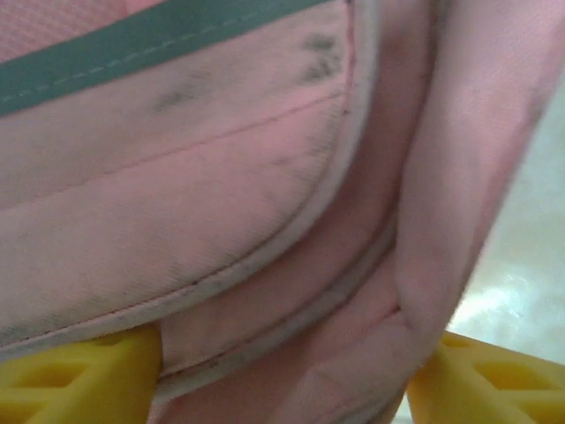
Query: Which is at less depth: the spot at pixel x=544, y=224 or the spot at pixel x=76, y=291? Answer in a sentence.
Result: Of the spot at pixel x=544, y=224 and the spot at pixel x=76, y=291, the camera is closer to the spot at pixel x=76, y=291.
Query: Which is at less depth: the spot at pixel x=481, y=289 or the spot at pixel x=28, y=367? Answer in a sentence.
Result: Of the spot at pixel x=481, y=289 and the spot at pixel x=28, y=367, the camera is closer to the spot at pixel x=28, y=367.
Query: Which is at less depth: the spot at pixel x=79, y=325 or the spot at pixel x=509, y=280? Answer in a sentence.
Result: Of the spot at pixel x=79, y=325 and the spot at pixel x=509, y=280, the camera is closer to the spot at pixel x=79, y=325.
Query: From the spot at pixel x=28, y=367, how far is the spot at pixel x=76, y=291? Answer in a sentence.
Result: The distance from the spot at pixel x=28, y=367 to the spot at pixel x=76, y=291 is 1.7 cm.
